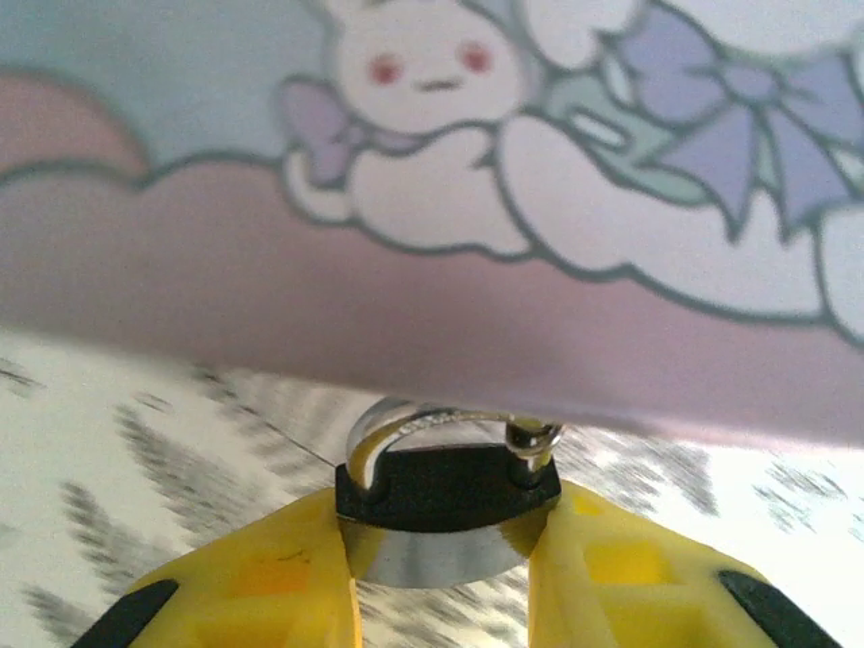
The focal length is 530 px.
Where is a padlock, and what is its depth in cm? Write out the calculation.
Pixel: (446, 516)
Endpoints: (335, 485), (547, 514)
Size in the image = sqrt((547 - 335)**2 + (514 - 485)**2) = 214 px
True size ~ 3.2 cm
Distance = focal length * true size / size in the image = 530 * 3.2 / 214 = 7.9 cm
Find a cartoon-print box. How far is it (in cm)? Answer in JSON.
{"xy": [571, 209], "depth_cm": 4.1}
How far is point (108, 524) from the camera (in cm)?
10.5
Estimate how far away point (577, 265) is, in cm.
4.1
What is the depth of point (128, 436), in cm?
10.7
